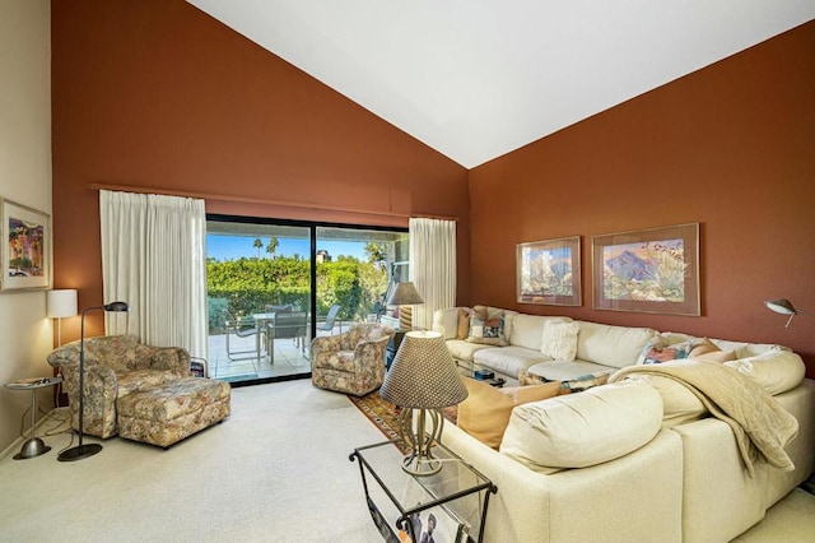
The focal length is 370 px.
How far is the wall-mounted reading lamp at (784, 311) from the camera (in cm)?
242.2
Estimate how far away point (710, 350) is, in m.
2.742
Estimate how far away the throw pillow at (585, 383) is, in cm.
185.4
